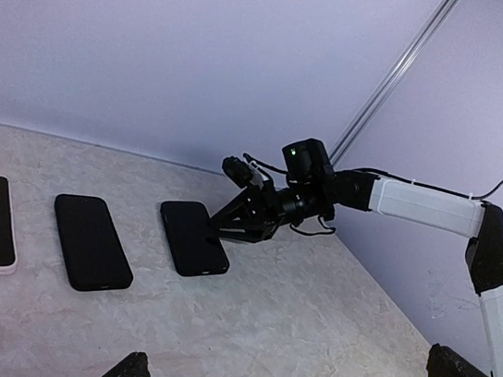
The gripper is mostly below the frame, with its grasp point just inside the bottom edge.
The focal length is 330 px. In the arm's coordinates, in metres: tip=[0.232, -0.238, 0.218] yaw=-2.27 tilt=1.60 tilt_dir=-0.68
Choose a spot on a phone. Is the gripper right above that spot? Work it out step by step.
Phone: pixel (95, 261)
Going straight down, the gripper lands: below the picture
Error right in the picture ~ -0.122 m
Error up in the picture ~ 0.206 m
Picture right, in the arm's axes = (cos(yaw), sin(yaw)) = (cos(-2.27), sin(-2.27)) = (-0.644, -0.765)
Picture up, in the arm's axes = (-sin(yaw), cos(yaw)) = (0.765, -0.644)
Move = error right * picture right + error up * picture up = -0.122 * (-0.644, -0.765) + 0.206 * (0.765, -0.644) = (0.236, -0.039) m
New position = tip + move = (0.232, -0.238) + (0.236, -0.039) = (0.468, -0.277) m
Length of the move = sqrt(0.236**2 + (-0.039)**2) = 0.239 m
Lined up (within 0.02 m)? 0.239 >= 0.02, so no
